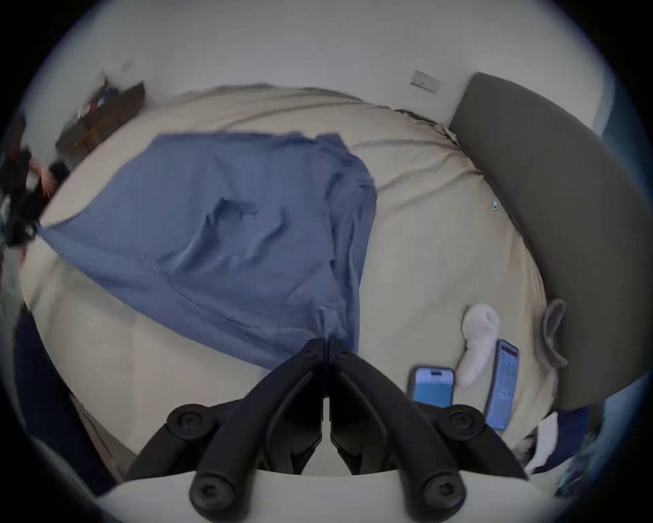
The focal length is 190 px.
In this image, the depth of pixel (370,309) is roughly 236 millimetres.
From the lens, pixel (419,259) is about 292 millimetres away.
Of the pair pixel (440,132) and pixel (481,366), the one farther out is pixel (440,132).
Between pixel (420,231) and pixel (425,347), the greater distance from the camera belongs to pixel (420,231).
